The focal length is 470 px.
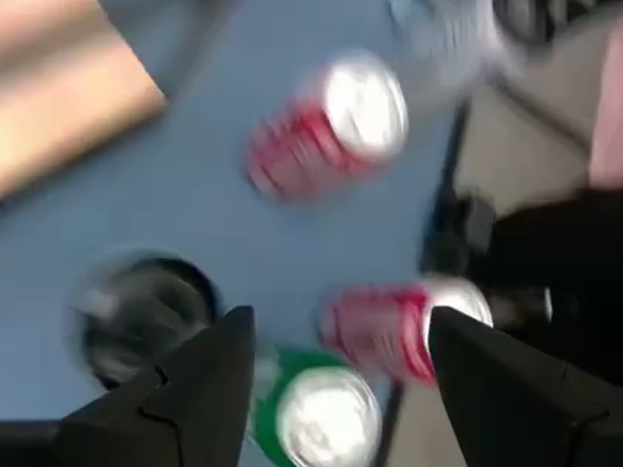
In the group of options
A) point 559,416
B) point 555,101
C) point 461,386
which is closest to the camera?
point 559,416

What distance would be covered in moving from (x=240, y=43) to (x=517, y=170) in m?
1.711

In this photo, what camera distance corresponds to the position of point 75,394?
0.284m

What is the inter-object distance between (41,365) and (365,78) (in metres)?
0.256

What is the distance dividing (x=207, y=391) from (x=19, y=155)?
9.32 inches

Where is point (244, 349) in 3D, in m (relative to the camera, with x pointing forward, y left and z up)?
(0.088, 0.013, -0.022)

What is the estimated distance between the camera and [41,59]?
0.851 feet

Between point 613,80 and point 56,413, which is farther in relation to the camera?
point 613,80

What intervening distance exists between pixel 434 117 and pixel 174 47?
0.816 feet

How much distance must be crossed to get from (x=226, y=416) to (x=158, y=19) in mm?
339

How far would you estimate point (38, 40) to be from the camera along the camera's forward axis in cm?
26.0

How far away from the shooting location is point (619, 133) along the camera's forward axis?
2.200 metres

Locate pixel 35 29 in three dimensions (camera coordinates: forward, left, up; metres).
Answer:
(0.260, 0.154, 0.114)

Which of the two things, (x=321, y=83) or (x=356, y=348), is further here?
(x=356, y=348)

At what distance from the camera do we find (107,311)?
0.164 m

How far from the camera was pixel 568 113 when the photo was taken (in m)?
2.081

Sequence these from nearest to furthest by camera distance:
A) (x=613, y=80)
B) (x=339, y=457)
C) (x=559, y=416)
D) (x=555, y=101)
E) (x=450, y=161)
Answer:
(x=559, y=416) → (x=339, y=457) → (x=450, y=161) → (x=555, y=101) → (x=613, y=80)

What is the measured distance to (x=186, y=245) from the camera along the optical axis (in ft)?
1.085

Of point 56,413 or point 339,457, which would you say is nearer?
point 339,457

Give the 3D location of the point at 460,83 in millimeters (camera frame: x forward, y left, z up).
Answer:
(322, -100, 100)

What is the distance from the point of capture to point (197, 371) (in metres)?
0.071

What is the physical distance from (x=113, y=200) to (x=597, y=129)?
2.547 meters

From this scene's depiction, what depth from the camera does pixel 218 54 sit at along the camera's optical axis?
1.194 ft
